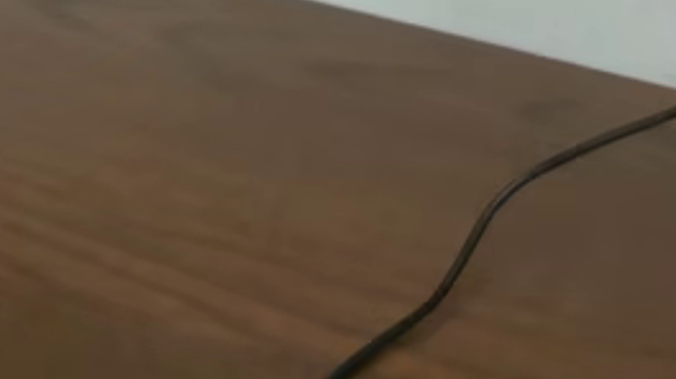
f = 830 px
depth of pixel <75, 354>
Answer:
about 0.321 m
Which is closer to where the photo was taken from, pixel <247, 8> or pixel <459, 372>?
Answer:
pixel <459, 372>
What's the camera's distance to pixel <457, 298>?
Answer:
about 0.369 m
